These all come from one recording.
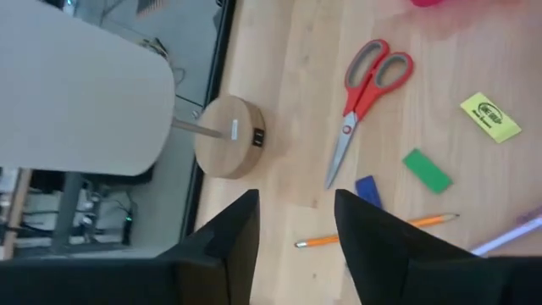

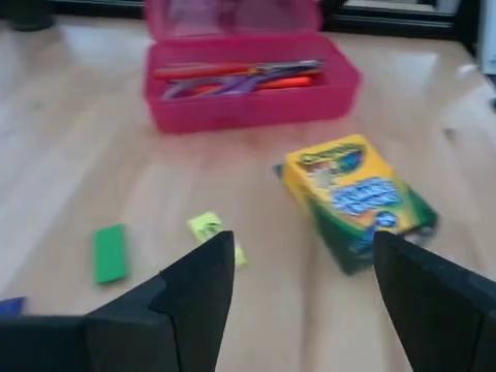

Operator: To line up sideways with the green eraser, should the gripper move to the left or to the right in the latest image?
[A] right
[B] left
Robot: B
